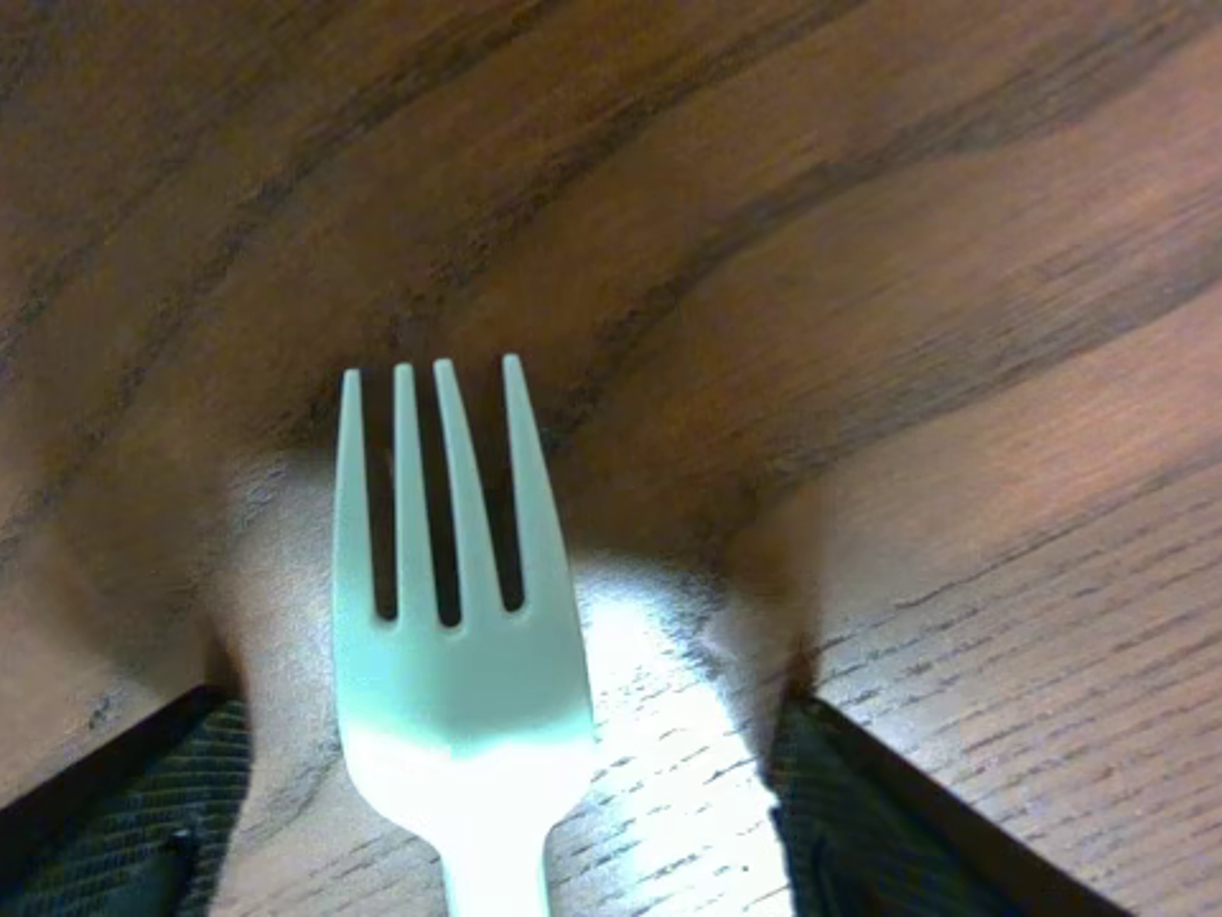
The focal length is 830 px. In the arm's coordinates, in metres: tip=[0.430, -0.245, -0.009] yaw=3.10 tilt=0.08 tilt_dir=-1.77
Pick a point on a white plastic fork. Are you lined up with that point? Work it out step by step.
White plastic fork: pixel (464, 699)
Where the gripper would land: (502, 758)
Error right in the picture: about -0.004 m
Error up in the picture: about 0.016 m
Picture right, in the arm's axes = (cos(yaw), sin(yaw)) = (cos(3.10), sin(3.10)) = (-0.999, 0.042)
Picture up, in the arm's axes = (-sin(yaw), cos(yaw)) = (-0.042, -0.999)
Move = error right * picture right + error up * picture up = -0.004 * (-0.999, 0.042) + 0.016 * (-0.042, -0.999) = (0.003, -0.016) m
Goal = tip + move = (0.430, -0.245) + (0.003, -0.016) = (0.433, -0.261) m
Distance to move = sqrt(0.003^2 + (-0.016)^2) = 0.016 m
Lined up (within 0.02 m)? 0.016 < 0.02, so yes
